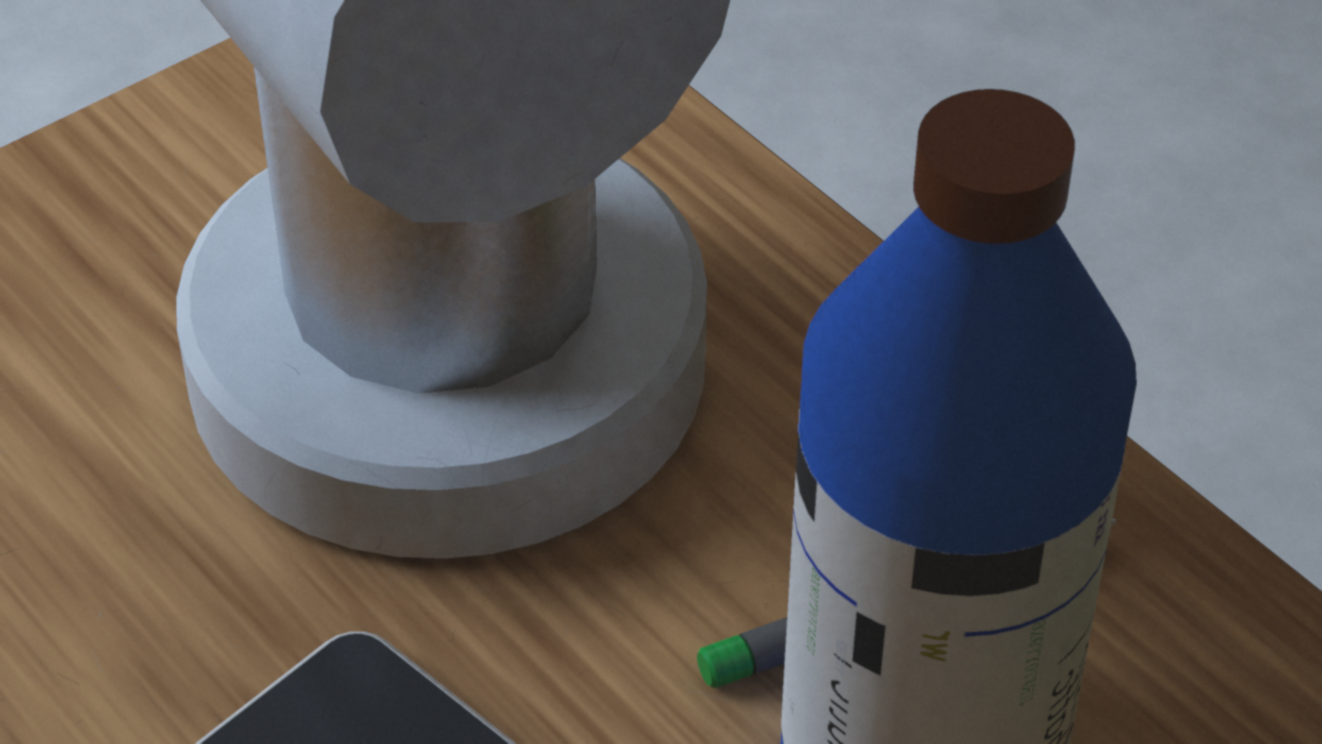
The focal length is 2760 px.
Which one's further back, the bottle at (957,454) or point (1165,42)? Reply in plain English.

Point (1165,42) is the farther one.

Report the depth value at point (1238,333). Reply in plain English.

Maybe 164 cm.

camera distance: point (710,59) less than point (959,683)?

no

